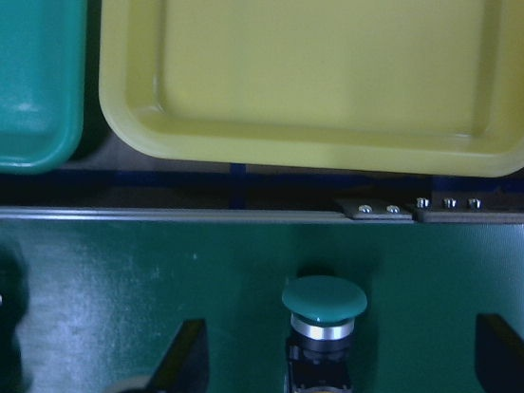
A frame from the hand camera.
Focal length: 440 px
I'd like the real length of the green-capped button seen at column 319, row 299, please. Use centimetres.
Around 4.0 centimetres long.

